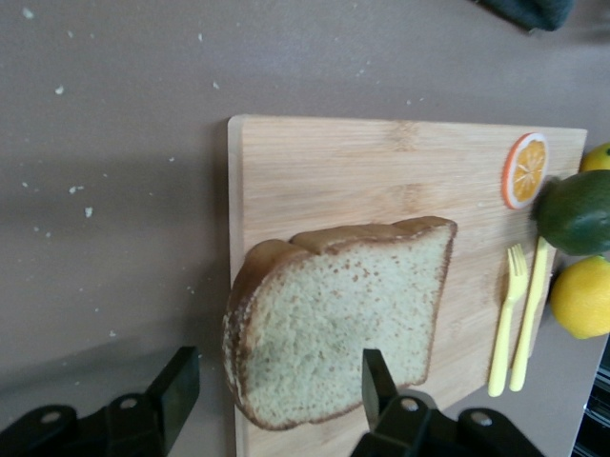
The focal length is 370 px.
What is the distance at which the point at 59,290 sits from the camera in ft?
0.48

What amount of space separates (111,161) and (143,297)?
0.203 ft

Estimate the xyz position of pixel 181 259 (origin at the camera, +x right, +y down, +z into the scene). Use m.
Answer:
(-0.059, 0.014, 0.172)

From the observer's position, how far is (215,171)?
0.17m

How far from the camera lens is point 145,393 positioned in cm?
11.7

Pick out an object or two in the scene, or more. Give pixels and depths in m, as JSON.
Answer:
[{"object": "wooden cutting board", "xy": [381, 171], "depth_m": 0.205}]

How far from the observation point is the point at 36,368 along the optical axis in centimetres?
15.0

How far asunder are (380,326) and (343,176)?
0.09 m

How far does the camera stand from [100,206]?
0.15 m

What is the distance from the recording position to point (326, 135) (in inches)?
7.03

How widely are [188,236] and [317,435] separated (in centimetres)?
15.8

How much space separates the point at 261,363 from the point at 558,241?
250mm

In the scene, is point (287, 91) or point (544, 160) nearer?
point (287, 91)

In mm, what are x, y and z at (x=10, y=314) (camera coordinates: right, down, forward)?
(-114, 33, 141)

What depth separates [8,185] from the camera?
0.13m

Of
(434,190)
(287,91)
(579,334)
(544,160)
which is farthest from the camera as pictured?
(579,334)

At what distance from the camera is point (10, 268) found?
13.7cm

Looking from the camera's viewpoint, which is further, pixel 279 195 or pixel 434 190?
pixel 434 190
